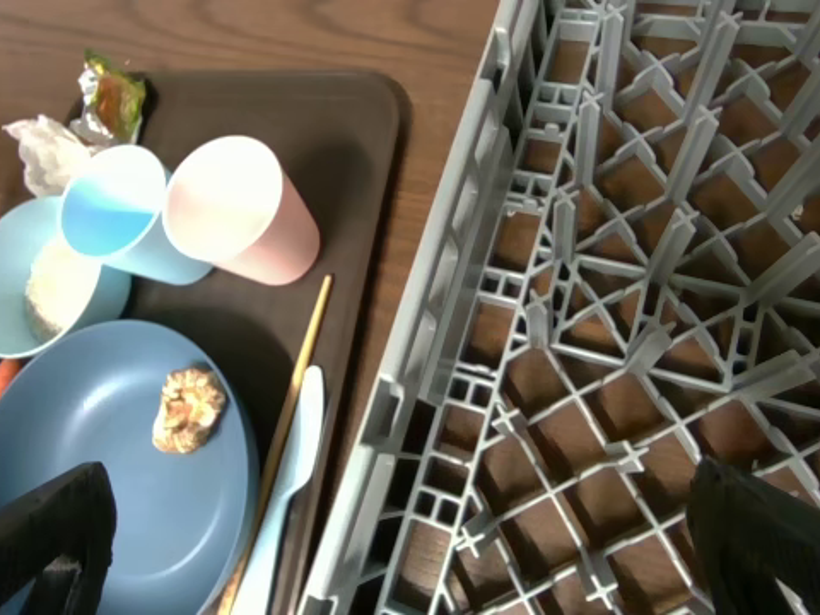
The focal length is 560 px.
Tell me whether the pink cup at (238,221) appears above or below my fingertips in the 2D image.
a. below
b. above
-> b
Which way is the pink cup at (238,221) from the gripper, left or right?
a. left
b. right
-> a
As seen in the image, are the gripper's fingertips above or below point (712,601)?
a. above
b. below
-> a
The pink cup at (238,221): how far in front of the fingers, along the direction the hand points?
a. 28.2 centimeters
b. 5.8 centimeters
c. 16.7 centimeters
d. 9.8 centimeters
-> a
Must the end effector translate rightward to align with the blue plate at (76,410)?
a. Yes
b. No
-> b
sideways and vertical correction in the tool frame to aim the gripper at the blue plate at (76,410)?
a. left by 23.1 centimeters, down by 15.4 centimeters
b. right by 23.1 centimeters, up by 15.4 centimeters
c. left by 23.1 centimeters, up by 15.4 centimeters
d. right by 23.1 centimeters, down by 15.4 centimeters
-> a
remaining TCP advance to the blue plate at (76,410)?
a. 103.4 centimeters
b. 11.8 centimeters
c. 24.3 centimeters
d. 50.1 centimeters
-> c
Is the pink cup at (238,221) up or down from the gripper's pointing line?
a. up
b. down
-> b
